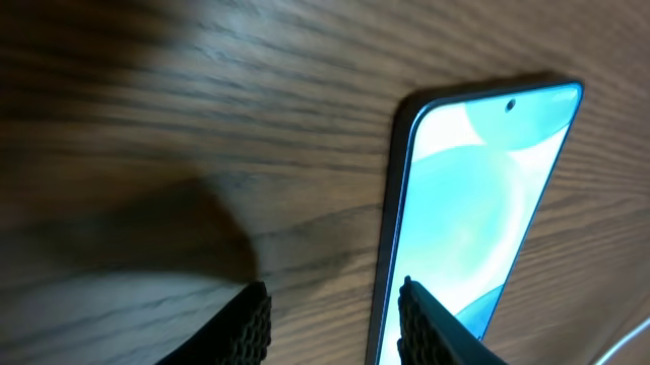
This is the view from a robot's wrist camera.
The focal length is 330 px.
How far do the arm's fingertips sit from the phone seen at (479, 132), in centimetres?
roughly 6.9cm
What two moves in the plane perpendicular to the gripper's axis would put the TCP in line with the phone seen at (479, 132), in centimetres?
right 4.8cm / up 4.2cm
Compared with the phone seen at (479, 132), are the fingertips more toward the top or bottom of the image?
bottom
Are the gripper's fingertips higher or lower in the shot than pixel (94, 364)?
higher
